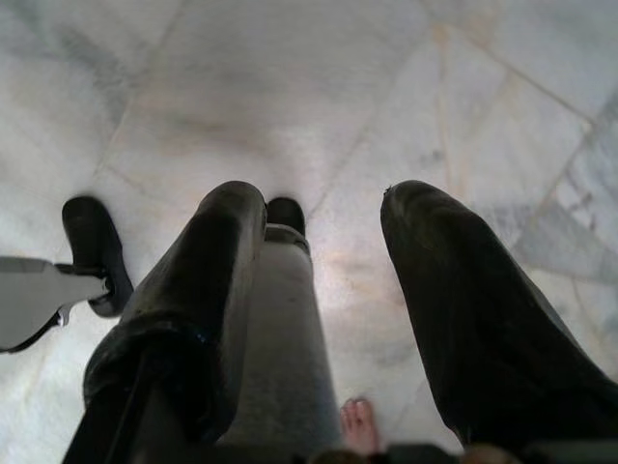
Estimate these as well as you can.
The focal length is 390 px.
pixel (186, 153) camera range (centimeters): 58
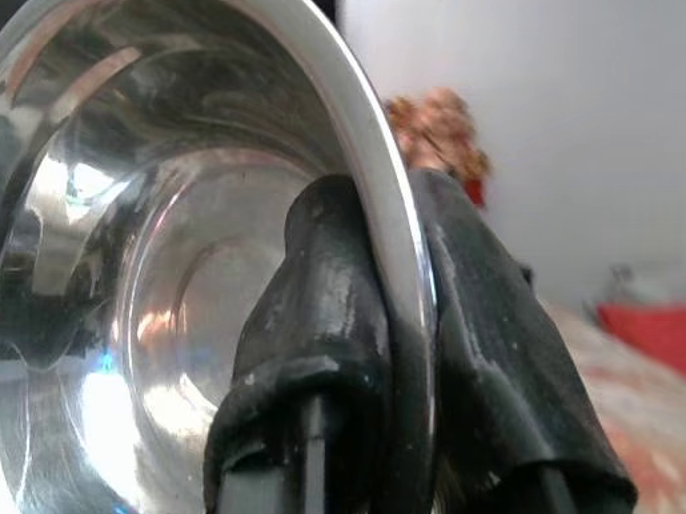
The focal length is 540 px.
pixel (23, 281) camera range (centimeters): 15
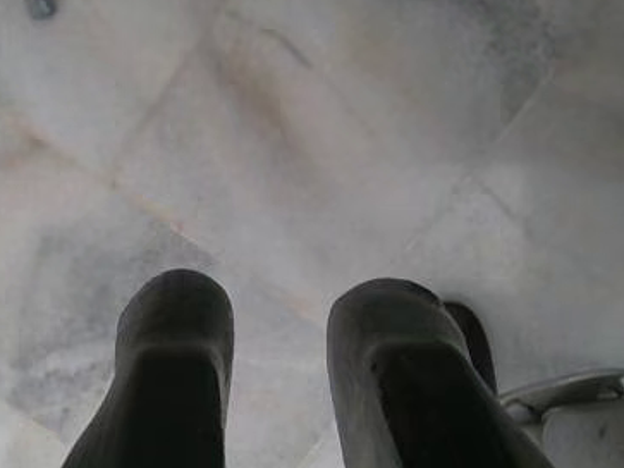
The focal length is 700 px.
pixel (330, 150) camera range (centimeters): 63
